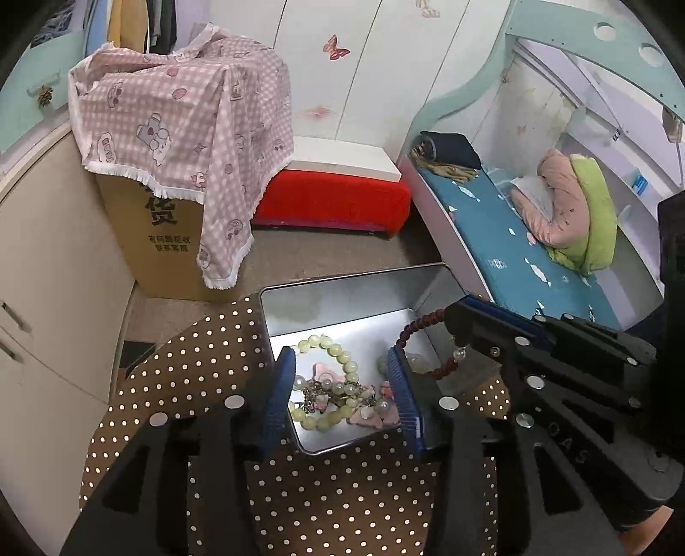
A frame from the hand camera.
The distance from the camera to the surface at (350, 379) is 18.8 cm.
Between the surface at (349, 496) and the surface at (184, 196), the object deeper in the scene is the surface at (184, 196).
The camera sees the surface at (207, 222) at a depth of 51.1 cm.
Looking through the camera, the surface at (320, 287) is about 16.2 cm away.
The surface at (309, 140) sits 116.0 cm from the camera.
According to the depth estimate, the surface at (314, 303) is 17.6 cm from the camera.
